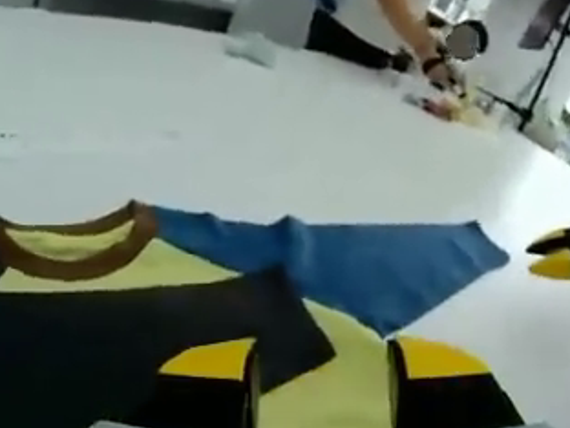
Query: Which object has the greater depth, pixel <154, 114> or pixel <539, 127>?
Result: pixel <539, 127>
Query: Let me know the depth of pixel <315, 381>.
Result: about 0.236 metres
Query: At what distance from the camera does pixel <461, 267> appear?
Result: about 0.409 metres
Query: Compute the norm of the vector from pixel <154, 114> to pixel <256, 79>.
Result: about 0.330 metres
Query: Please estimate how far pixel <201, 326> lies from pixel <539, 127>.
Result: about 3.255 metres
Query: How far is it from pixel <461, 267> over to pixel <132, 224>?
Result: about 0.345 metres
